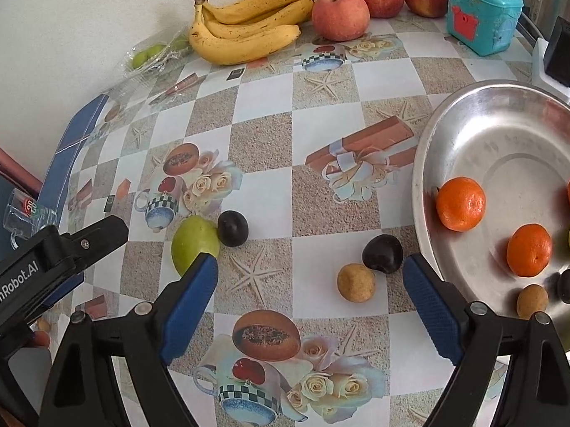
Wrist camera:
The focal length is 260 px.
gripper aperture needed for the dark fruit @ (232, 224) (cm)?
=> 2.4 centimetres
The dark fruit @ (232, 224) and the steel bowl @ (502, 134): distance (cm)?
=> 24.3 centimetres
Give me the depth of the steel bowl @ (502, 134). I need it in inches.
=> 7.0 inches
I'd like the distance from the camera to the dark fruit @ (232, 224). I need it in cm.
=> 18.0 centimetres
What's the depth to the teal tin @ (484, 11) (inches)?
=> 6.8 inches
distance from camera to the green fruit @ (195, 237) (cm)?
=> 17.1 centimetres
